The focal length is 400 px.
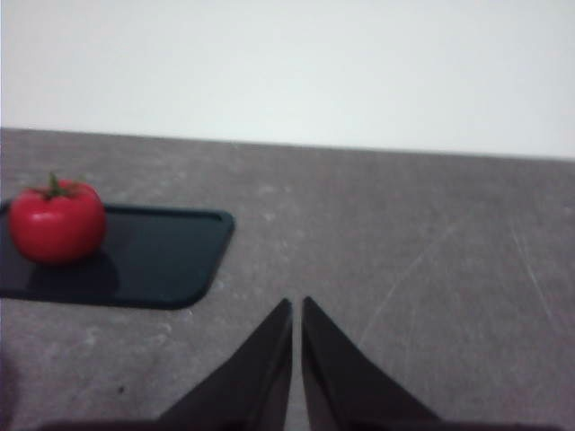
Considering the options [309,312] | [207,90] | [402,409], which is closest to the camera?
[402,409]

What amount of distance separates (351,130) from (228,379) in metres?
0.641

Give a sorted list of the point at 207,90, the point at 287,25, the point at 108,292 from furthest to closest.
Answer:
1. the point at 207,90
2. the point at 287,25
3. the point at 108,292

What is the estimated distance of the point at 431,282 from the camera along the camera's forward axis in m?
0.375

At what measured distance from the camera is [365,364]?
84mm

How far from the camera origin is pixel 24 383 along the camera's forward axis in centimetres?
26.2

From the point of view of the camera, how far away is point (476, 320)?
13.07 inches

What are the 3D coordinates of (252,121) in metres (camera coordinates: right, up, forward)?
(-0.073, 0.158, 0.691)

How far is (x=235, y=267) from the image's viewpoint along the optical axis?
384 millimetres

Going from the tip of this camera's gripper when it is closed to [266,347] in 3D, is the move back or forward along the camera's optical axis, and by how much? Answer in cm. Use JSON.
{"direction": "back", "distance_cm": 3.3}

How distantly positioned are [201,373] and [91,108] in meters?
0.588

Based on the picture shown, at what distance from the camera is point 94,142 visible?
68.1 cm

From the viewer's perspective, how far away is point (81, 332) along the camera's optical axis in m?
0.305

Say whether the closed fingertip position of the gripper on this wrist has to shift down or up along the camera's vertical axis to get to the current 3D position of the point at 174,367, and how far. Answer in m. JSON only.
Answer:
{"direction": "down", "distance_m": 0.076}

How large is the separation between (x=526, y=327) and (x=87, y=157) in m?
0.604

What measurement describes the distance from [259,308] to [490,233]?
28.5 centimetres

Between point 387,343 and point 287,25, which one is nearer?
point 387,343

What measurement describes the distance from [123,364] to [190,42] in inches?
20.52

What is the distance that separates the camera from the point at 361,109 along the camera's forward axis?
0.669 metres

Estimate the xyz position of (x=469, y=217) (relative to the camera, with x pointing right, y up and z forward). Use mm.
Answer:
(211, -4, 491)

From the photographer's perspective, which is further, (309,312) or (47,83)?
(47,83)

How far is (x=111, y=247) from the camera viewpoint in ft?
1.314

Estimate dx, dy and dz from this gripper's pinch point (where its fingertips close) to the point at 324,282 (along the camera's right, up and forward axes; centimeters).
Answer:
(2.6, -3.2, 24.5)

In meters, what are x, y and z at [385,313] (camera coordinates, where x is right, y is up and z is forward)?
(0.075, -0.082, 0.335)

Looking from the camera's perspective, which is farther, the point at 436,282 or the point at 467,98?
the point at 467,98

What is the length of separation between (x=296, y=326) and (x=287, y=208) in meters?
0.202

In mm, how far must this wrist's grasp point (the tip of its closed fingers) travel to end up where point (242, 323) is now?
207
